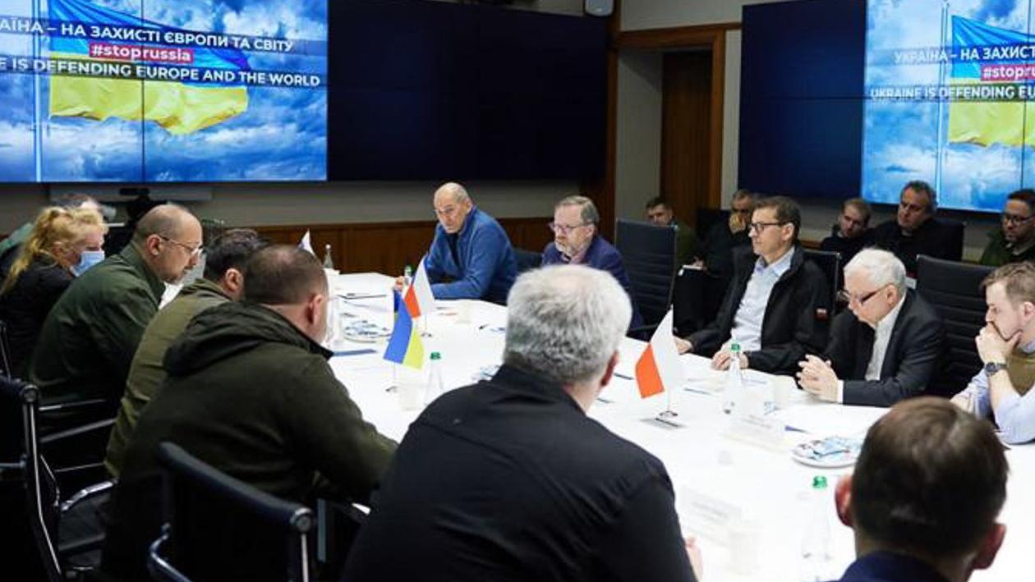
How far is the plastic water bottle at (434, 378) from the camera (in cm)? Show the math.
Edge pixels: (433, 350), (433, 400)
Physical span ≈ 14.6 cm
Span in pixels = 400 - 350 = 50 px
Focal length ≈ 1350 px
Depth = focal length × physical span / span in pixels = 1350 × 14.6 / 50 = 394.2 cm
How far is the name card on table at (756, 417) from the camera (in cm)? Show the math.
Edge pixels: (765, 385), (765, 449)
Physical span ≈ 16.5 cm
Span in pixels = 449 - 385 = 64 px
Depth = focal length × physical span / span in pixels = 1350 × 16.5 / 64 = 348.0 cm
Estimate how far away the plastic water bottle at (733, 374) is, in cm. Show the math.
Edge pixels: (738, 343), (731, 414)
Physical span ≈ 19.8 cm
Span in pixels = √((738 - 731)² + (414 - 343)²) = 71 px
Depth = focal length × physical span / span in pixels = 1350 × 19.8 / 71 = 376.5 cm
